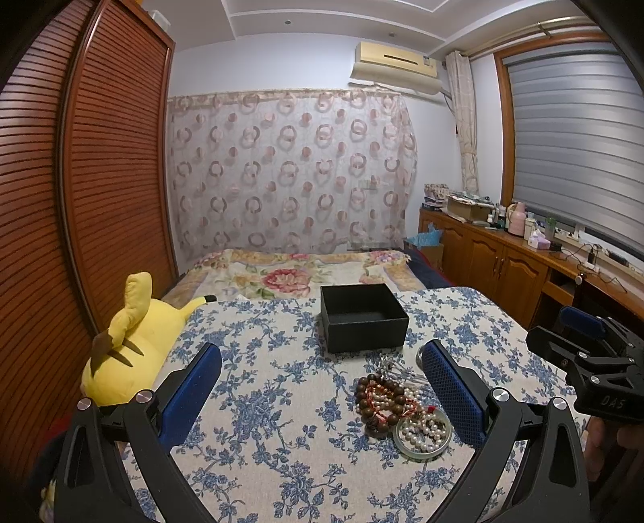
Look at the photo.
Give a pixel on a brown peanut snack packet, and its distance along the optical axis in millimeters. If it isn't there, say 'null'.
null

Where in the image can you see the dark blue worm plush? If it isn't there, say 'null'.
null

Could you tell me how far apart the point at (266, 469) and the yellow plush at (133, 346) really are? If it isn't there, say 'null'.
491 mm

